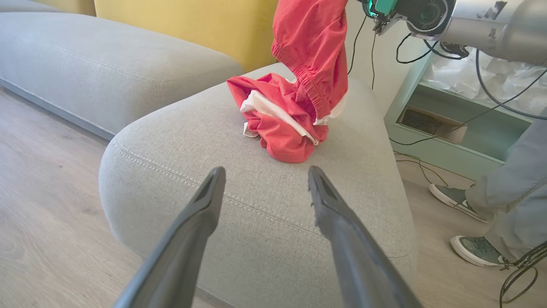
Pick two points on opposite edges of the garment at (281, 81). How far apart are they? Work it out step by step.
True size ≈ 20.8 cm
Edges: (227, 81), (347, 81)
Size in the image = 347 − 227 = 120 px
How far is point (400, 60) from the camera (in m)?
1.209
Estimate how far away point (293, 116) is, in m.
0.345
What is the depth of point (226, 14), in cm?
95.3
